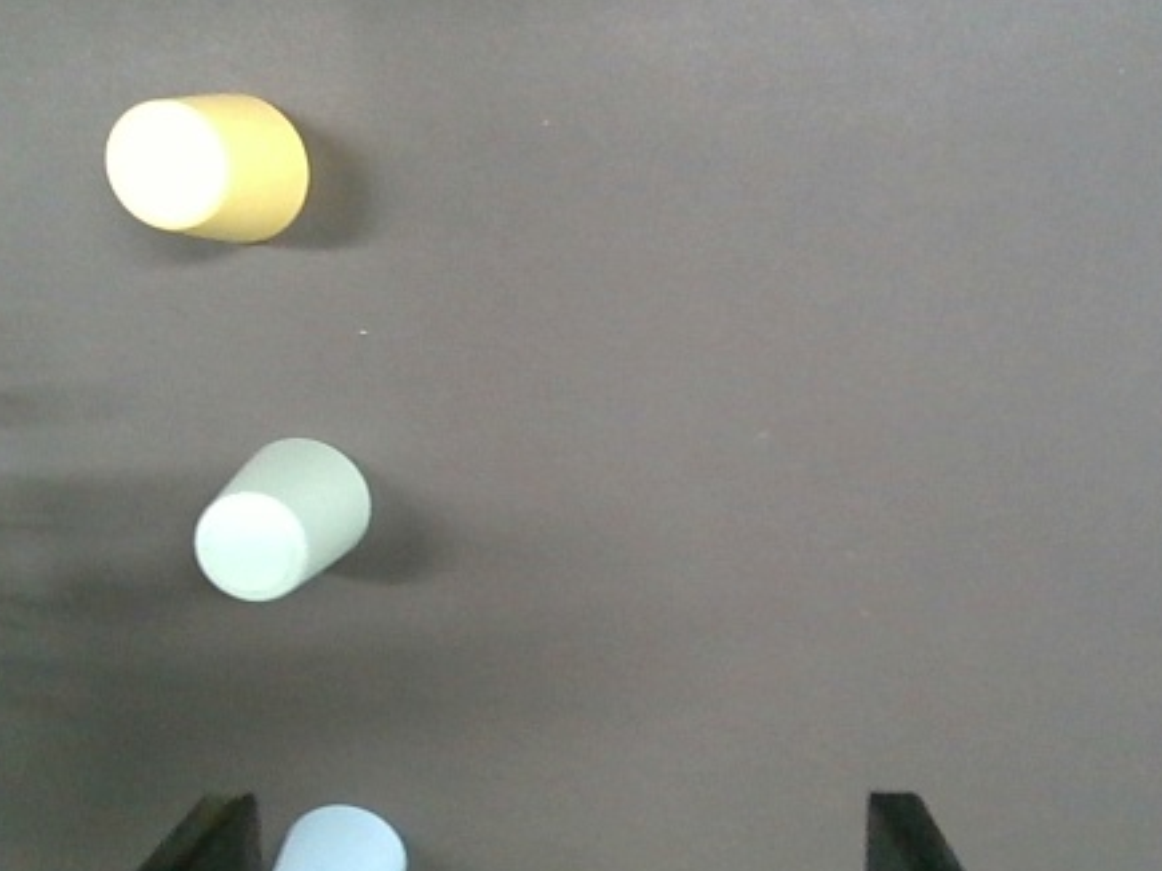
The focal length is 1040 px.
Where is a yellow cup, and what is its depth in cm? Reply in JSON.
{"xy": [209, 166], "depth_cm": 46.3}
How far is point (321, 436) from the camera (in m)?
0.579
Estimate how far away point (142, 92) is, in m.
0.534
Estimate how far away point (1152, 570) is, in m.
0.591
